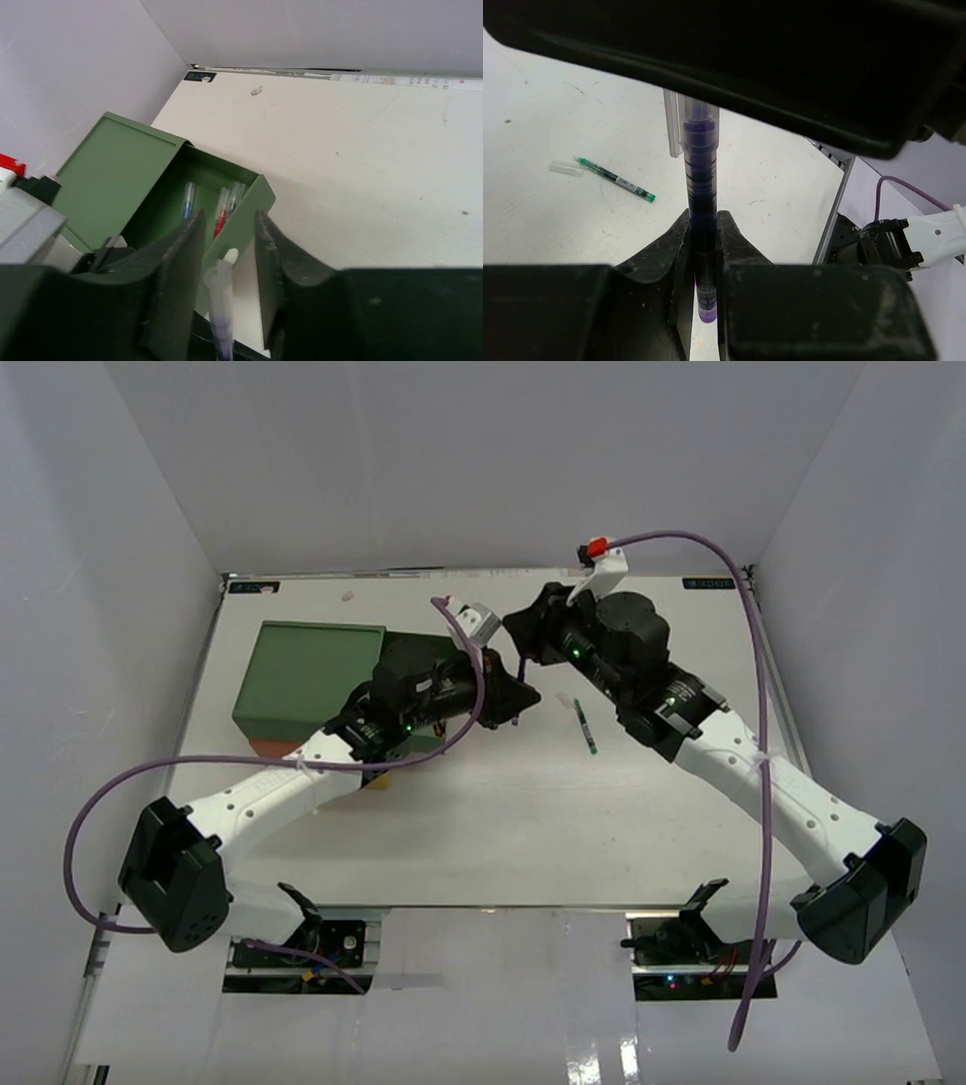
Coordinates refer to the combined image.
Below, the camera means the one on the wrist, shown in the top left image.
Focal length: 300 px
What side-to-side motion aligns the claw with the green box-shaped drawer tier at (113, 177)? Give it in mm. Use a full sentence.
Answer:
The side-to-side move that centers the gripper on the green box-shaped drawer tier at (113, 177) is 168 millimeters left.
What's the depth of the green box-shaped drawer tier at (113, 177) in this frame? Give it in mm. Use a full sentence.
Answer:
The distance between the lens and the green box-shaped drawer tier at (113, 177) is 399 millimeters.
